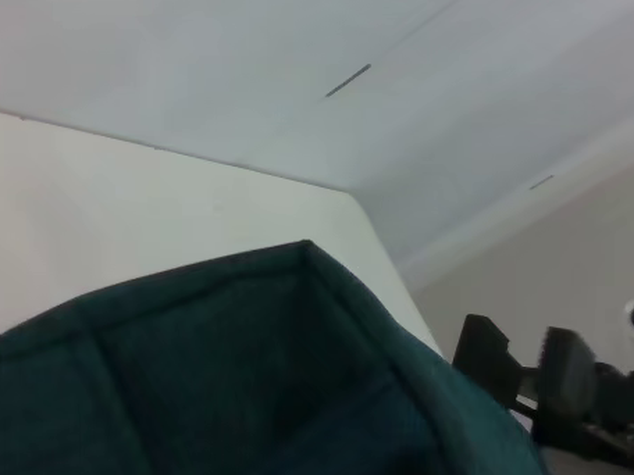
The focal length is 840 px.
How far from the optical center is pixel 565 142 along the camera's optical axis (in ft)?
3.597

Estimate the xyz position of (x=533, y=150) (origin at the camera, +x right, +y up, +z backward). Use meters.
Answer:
(0.268, 0.108, -1.067)

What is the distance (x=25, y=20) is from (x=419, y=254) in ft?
3.193

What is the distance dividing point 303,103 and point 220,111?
7.6cm

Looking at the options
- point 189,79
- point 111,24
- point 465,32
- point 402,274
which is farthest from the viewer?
point 402,274

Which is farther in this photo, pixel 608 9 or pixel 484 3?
pixel 608 9

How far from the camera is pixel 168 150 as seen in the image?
0.619 m

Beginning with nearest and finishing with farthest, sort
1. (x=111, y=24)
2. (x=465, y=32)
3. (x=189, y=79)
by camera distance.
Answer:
(x=111, y=24) < (x=189, y=79) < (x=465, y=32)

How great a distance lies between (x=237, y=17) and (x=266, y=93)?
112mm

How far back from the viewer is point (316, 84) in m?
0.622

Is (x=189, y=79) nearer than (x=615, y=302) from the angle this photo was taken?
Yes

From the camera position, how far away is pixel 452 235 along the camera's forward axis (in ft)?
4.285

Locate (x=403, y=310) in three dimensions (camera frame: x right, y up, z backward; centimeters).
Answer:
(8.9, -7.5, -87.1)

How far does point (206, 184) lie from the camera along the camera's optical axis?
64.5 cm

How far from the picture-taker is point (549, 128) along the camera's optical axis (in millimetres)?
1014

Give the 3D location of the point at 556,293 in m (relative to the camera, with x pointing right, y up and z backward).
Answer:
(0.410, -0.096, -1.476)

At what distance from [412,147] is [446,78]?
14.1 cm

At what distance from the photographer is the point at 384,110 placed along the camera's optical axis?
73.4 centimetres

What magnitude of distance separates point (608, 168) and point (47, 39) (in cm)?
110.6

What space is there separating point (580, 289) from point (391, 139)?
77.6 centimetres

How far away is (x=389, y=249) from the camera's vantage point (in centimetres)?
121.6

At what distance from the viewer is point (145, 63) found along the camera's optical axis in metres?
0.496

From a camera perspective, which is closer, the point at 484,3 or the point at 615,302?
the point at 484,3
